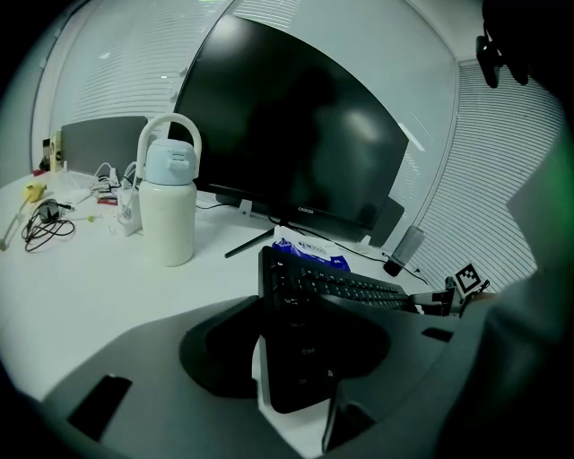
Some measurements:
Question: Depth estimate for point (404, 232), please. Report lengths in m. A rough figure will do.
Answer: ~0.68 m

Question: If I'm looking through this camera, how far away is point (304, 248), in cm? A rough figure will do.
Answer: ~30 cm

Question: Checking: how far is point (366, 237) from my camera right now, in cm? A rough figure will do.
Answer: ~58 cm

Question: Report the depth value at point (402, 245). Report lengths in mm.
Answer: ~407 mm

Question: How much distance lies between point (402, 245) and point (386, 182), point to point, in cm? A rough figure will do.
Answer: ~24 cm

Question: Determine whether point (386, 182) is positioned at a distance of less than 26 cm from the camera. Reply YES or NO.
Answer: NO

